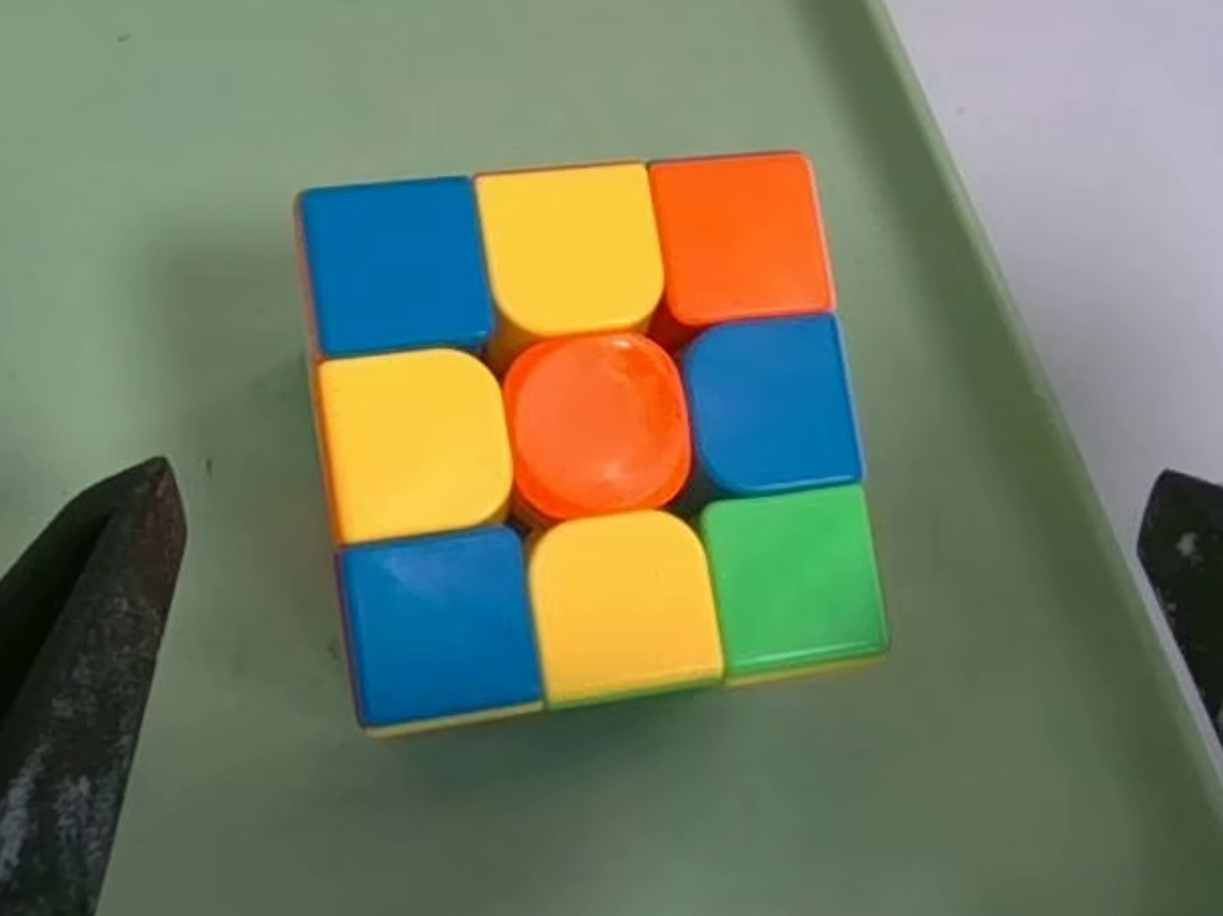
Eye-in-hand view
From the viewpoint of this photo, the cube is 5.2 inches away.
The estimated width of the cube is 2.2 inches.
